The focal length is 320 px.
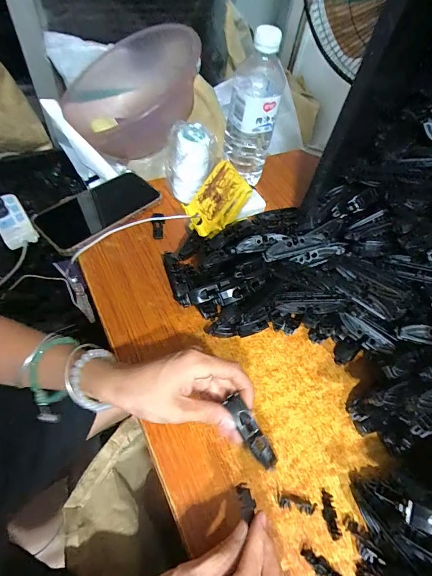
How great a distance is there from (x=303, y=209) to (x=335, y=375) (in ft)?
0.715

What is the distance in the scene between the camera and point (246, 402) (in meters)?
0.283

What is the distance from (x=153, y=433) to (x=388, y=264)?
29.5cm

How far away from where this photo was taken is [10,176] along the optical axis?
969 millimetres

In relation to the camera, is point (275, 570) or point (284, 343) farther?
point (284, 343)

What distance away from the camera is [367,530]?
285mm

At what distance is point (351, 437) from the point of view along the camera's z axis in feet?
1.086

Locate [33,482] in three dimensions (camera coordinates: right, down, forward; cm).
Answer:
(-25.0, 26.7, 44.7)

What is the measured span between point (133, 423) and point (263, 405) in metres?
0.246

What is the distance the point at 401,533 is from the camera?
25.4 cm

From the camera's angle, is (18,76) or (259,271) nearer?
(259,271)

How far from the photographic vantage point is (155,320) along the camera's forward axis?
38.4 cm

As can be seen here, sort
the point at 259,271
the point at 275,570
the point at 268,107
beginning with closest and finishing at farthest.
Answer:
the point at 275,570
the point at 259,271
the point at 268,107

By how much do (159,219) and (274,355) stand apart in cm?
24.9

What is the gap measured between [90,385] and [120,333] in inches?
3.68

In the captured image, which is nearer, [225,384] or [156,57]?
[225,384]

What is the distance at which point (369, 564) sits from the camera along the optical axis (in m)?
0.268

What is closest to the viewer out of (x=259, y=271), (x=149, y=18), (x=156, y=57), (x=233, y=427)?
(x=233, y=427)

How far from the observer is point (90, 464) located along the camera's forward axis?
464 mm

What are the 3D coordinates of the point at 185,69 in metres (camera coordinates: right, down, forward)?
(-0.066, -0.485, 0.712)

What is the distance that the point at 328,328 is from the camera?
0.359 m

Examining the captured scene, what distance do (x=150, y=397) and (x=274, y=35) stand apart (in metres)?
0.431

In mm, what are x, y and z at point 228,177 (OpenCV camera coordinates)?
(16, -141, 408)
